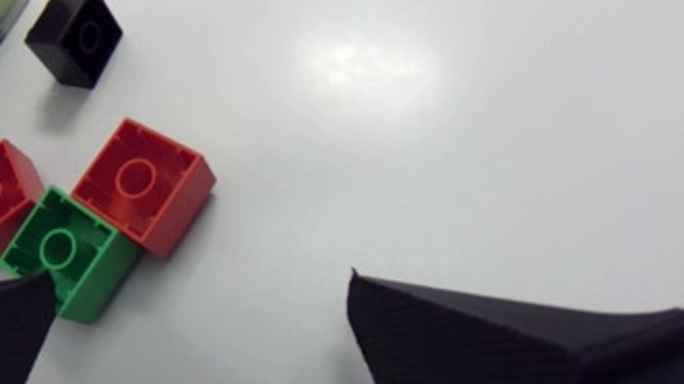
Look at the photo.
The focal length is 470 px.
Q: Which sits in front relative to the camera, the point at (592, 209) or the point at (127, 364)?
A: The point at (127, 364) is nearer.
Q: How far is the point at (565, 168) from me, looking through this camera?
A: Approximately 156mm.
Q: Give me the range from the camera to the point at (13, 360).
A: Maybe 70mm.
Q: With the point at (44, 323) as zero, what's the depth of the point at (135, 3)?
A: It's 100mm deeper.
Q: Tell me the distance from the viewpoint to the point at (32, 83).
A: 170mm, roughly.
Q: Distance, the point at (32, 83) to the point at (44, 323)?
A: My estimate is 135mm.
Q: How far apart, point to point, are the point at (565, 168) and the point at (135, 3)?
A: It comes to 193mm.
